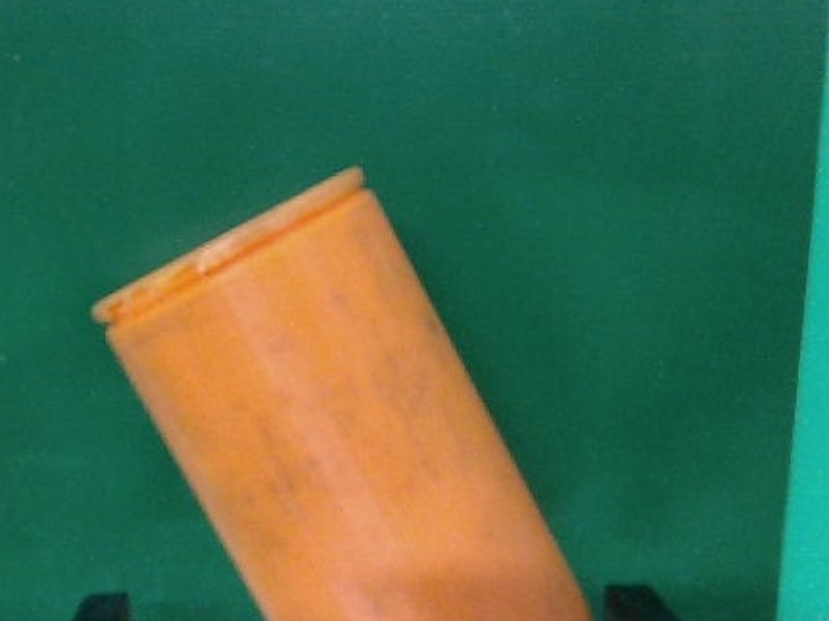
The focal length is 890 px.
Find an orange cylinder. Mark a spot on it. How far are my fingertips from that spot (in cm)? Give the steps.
Where the fingertips would meet: at (363, 620), depth ≈ 16.0 cm
Orange cylinder: at (286, 355), depth ≈ 13.2 cm
Ahead = object depth - fingertip depth = 13.2 - 16.0 = -2.8 cm
Right of the fingertips ≈ -1.3 cm
Down from the fingertips ≈ -4.9 cm
Straight-line distance = √(ahead² + right² + down²) = √((-2.8)² + (-1.3)² + (-4.9)²) = 5.8 cm
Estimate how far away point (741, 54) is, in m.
0.145
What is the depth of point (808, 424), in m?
0.223
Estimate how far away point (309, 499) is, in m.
0.136
